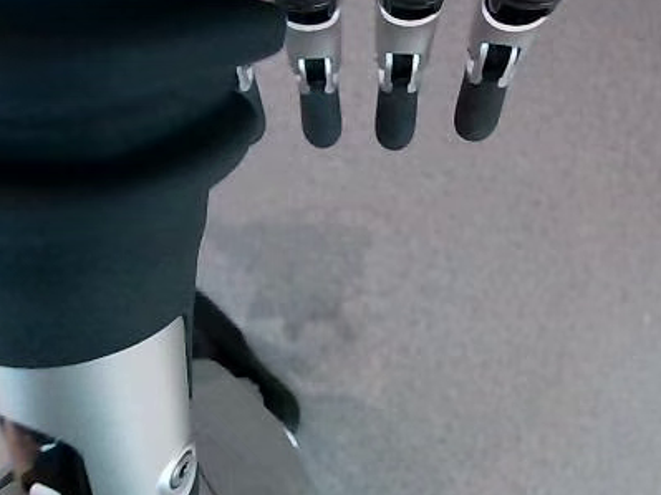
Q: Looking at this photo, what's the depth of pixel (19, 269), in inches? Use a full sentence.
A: From the lens, pixel (19, 269) is about 2.6 inches away.
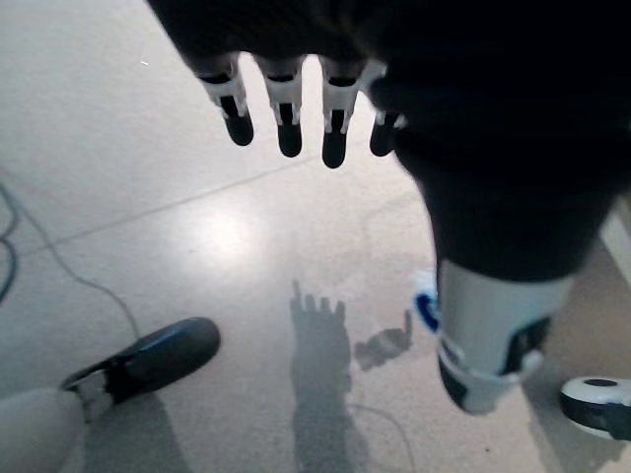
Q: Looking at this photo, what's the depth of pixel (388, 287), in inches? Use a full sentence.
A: From the lens, pixel (388, 287) is about 20.1 inches away.
